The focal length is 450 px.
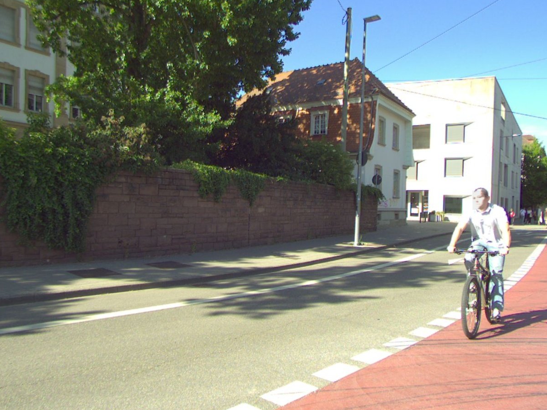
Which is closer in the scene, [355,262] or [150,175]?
[150,175]

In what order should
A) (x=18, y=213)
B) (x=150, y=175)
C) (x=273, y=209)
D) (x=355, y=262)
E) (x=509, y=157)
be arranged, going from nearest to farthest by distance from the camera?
(x=18, y=213)
(x=150, y=175)
(x=355, y=262)
(x=273, y=209)
(x=509, y=157)

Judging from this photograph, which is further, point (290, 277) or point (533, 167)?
point (533, 167)

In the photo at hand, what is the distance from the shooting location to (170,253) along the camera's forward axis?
12.6 metres

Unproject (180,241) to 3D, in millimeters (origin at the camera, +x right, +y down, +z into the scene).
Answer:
(-2689, 1002, 12922)

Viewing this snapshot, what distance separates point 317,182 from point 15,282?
46.2 feet

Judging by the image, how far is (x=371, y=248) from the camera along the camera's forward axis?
56.4 feet

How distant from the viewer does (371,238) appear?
20958 mm

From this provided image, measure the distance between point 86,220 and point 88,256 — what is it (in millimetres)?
968

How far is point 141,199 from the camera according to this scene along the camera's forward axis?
1179 cm

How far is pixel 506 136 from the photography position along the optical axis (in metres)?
52.1

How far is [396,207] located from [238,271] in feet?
77.7

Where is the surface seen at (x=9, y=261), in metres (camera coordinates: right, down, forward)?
(-5.75, 1.19, 9.38)

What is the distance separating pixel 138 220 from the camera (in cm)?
1173

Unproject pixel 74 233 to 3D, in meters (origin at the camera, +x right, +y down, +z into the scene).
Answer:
(-4.58, 0.63, 10.05)

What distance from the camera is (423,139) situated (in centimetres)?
4907

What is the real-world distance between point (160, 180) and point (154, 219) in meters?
1.03

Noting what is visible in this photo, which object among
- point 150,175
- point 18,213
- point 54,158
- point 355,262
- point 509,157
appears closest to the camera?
point 18,213

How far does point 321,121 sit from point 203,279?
21314 mm

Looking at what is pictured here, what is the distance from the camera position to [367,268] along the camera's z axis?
39.9 ft

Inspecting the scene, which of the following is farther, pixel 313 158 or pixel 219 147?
pixel 313 158

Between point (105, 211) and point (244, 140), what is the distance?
8.86 metres

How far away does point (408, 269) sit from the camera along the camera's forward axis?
12.1m
